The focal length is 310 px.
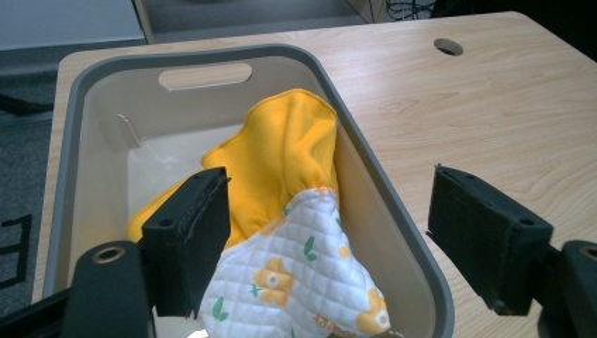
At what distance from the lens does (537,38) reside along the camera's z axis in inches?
21.37

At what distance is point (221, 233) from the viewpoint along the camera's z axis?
92 millimetres

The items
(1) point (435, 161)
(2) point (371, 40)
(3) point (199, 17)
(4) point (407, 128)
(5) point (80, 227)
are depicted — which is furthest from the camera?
(3) point (199, 17)

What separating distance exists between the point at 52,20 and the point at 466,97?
4.650ft

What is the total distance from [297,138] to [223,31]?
1459mm

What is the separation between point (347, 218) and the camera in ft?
0.827

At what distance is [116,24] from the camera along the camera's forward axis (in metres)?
1.206

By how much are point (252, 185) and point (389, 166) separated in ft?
0.545

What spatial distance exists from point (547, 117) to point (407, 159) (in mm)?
236

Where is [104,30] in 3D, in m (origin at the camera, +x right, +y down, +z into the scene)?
(-0.774, -0.555, 1.209)

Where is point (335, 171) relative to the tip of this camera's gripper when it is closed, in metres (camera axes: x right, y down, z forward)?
(0.021, -0.006, 0.141)

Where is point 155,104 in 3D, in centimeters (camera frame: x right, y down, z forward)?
(-13.3, -6.0, 28.4)

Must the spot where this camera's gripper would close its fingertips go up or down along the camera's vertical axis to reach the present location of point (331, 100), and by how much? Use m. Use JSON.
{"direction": "up", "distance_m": 0.064}

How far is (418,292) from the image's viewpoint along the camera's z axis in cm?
17.9

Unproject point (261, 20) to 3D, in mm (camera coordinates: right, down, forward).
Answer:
(-192, -762, 1558)

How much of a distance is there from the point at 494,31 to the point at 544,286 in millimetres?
623

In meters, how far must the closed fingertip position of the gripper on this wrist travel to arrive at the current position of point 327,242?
0.072

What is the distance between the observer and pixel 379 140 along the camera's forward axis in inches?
13.75

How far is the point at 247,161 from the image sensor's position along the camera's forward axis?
0.230 m

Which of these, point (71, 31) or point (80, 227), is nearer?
point (80, 227)

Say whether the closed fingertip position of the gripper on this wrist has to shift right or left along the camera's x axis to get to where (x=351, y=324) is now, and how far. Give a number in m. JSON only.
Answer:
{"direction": "right", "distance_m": 0.019}

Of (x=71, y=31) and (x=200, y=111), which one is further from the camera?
(x=71, y=31)

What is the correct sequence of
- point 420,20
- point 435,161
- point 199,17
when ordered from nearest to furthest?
1. point 435,161
2. point 420,20
3. point 199,17

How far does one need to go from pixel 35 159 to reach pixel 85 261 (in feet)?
3.978

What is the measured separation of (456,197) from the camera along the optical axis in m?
0.086

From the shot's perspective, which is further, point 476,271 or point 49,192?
point 49,192

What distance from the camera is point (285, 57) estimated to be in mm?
288
